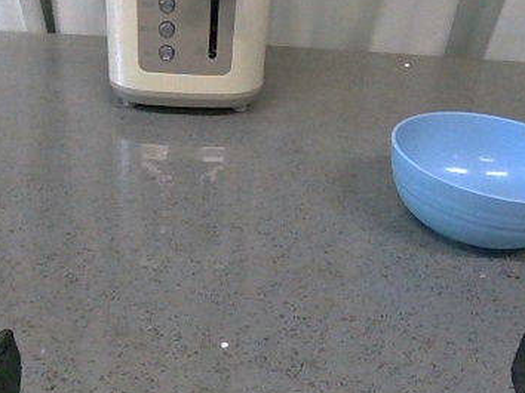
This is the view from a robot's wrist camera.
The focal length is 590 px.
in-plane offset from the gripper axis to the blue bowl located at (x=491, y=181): Right by 8.0 inches, down by 4.7 inches.
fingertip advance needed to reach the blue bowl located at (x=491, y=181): 12.5 inches.
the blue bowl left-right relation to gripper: Right.
